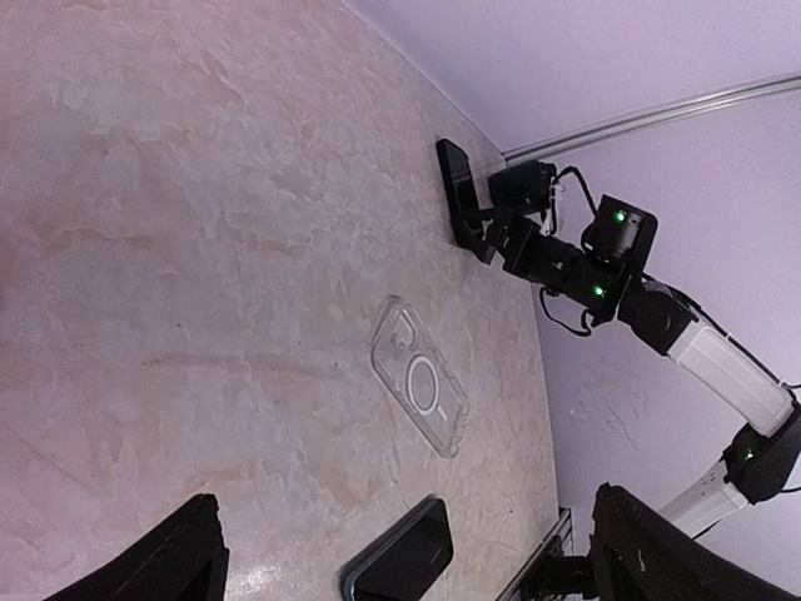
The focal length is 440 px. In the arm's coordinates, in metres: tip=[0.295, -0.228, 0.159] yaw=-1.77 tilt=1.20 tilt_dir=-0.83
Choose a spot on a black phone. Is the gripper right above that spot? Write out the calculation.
Black phone: at (402, 564)
Where the gripper would land: (138, 483)
Gap right in the image ≈ 0.213 m
Gap up in the image ≈ -0.062 m
Image right, in the arm's axes = (cos(yaw), sin(yaw)) = (cos(-1.77), sin(-1.77)) = (-0.198, -0.980)
Image up, in the arm's axes = (-sin(yaw), cos(yaw)) = (0.980, -0.198)
Move = gap right × image right + gap up × image up = 0.213 × (-0.198, -0.980) + (-0.062) × (0.980, -0.198) = (-0.103, -0.196) m
Goal = tip + move = (0.295, -0.228) + (-0.103, -0.196) = (0.192, -0.424) m
Distance to move = √((-0.103)² + (-0.196)²) = 0.221 m
Lined up (within 0.02 m)? 0.221 ≥ 0.02, so no
